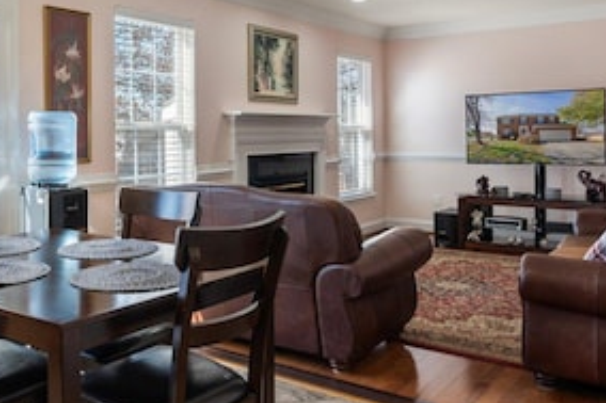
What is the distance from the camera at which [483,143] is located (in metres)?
6.79

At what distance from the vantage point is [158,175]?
4574 millimetres

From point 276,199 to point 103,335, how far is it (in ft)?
5.62

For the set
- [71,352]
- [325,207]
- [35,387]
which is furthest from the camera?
[325,207]

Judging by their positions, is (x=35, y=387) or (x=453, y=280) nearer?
(x=35, y=387)

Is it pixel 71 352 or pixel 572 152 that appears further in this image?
pixel 572 152

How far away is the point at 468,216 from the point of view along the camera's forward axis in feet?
21.9

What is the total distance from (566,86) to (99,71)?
4846 millimetres

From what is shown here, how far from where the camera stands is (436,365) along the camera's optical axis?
341cm

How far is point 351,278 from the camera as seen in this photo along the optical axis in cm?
307

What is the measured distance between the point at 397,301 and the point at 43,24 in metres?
2.58

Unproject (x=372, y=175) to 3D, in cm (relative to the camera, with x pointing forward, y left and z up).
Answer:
(755, -76, 32)

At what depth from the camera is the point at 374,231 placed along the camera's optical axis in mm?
7544

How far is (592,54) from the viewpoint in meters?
6.62

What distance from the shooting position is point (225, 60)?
16.8 ft

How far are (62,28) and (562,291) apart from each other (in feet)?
9.88

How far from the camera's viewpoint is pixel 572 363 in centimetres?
306

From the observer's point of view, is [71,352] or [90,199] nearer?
[71,352]

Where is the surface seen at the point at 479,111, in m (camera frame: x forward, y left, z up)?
(6.79, -1.76, 0.95)

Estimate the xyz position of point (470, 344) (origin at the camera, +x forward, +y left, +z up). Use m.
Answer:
(3.75, -0.88, -0.76)

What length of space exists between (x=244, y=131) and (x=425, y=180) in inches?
118

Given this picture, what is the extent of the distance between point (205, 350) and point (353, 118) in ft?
13.8

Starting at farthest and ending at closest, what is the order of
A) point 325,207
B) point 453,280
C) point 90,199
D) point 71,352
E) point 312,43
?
point 312,43
point 453,280
point 90,199
point 325,207
point 71,352
